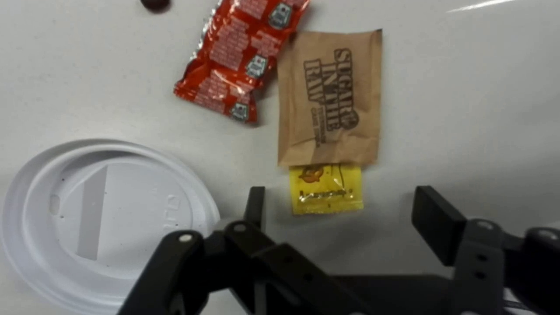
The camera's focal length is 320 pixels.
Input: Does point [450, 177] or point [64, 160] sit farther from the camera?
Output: point [450, 177]
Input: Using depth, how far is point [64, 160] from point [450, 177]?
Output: roughly 19.6 cm
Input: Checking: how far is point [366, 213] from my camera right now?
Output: roughly 18.1 cm
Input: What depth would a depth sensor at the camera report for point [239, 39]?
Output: roughly 13.4 cm
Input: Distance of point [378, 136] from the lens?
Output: roughly 15.2 cm
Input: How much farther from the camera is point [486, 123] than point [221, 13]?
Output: roughly 4.2 cm
